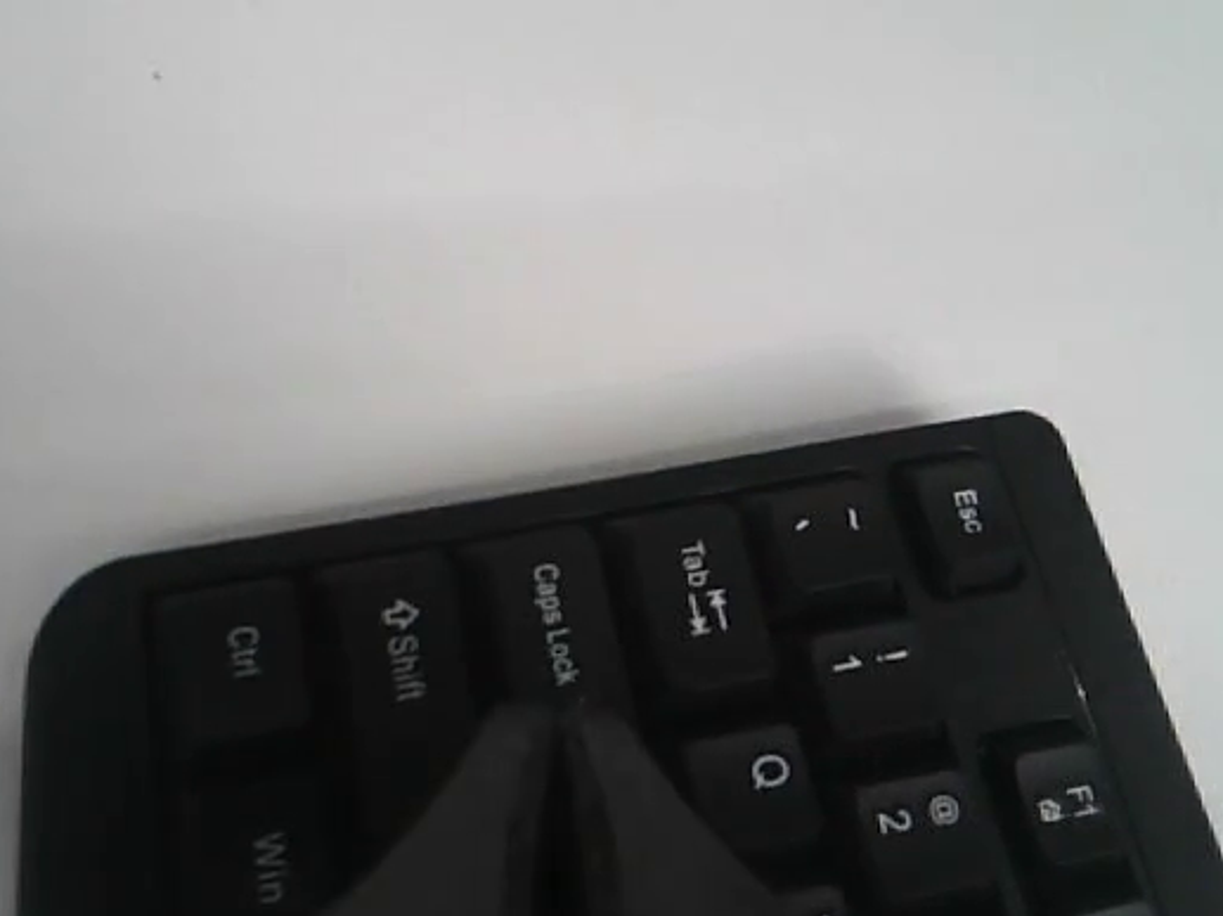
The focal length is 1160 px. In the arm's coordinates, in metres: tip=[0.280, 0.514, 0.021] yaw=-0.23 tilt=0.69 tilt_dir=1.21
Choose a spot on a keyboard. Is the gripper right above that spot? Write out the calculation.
Keyboard: at (864, 640)
Going straight down, the gripper lands at: (513, 863)
Gap right in the picture ≈ 0.041 m
Gap up in the picture ≈ 0.027 m
Picture right, in the arm's axes = (cos(yaw), sin(yaw)) = (cos(-0.23), sin(-0.23)) = (0.974, -0.228)
Picture up, in the arm's axes = (-sin(yaw), cos(yaw)) = (0.228, 0.974)
Move = gap right × picture right + gap up × picture up = 0.041 × (0.974, -0.228) + 0.027 × (0.228, 0.974) = (0.046, 0.017) m
Goal = tip + move = (0.280, 0.514) + (0.046, 0.017) = (0.326, 0.531) m
Distance to move = √(0.046² + 0.017²) = 0.049 m
Lined up (within 0.02 m)? 0.049 ≥ 0.02, so no
